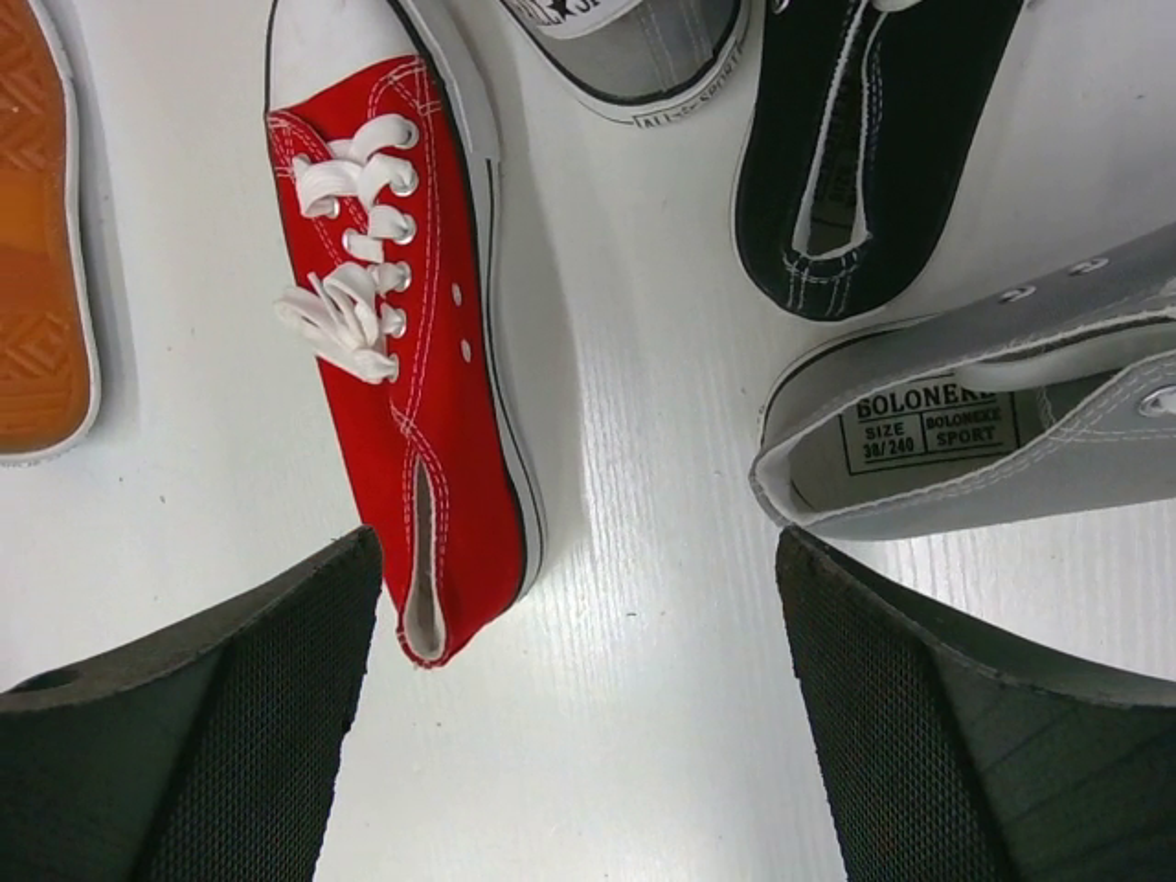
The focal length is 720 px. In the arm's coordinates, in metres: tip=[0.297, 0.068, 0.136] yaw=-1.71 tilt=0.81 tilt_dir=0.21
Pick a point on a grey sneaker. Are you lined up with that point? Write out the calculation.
Grey sneaker: at (1022, 405)
Going straight down, the gripper lands at: (691, 461)
Gap right in the image: about 0.104 m
Gap up in the image: about 0.024 m
Image right, in the arm's axes = (cos(yaw), sin(yaw)) = (cos(-1.71), sin(-1.71)) = (-0.139, -0.990)
Image up, in the arm's axes = (-sin(yaw), cos(yaw)) = (0.990, -0.139)
Move = gap right * image right + gap up * image up = 0.104 * (-0.139, -0.990) + 0.024 * (0.990, -0.139) = (0.009, -0.106) m
New position = tip + move = (0.297, 0.068) + (0.009, -0.106) = (0.306, -0.038) m
Length of the move = sqrt(0.009^2 + (-0.106)^2) = 0.106 m
Lined up (within 0.02 m)? 0.106 >= 0.02, so no
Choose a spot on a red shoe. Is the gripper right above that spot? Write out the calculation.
Red shoe: at (377, 118)
Going straight down, the gripper lands at: (691, 461)
Gap right in the image: about -0.093 m
Gap up in the image: about 0.116 m
Image right, in the arm's axes = (cos(yaw), sin(yaw)) = (cos(-1.71), sin(-1.71)) = (-0.139, -0.990)
Image up, in the arm's axes = (-sin(yaw), cos(yaw)) = (0.990, -0.139)
Move = gap right * image right + gap up * image up = -0.093 * (-0.139, -0.990) + 0.116 * (0.990, -0.139) = (0.128, 0.076) m
New position = tip + move = (0.297, 0.068) + (0.128, 0.076) = (0.425, 0.144) m
Length of the move = sqrt(0.128^2 + 0.076^2) = 0.149 m
Lined up (within 0.02 m)? 0.149 >= 0.02, so no
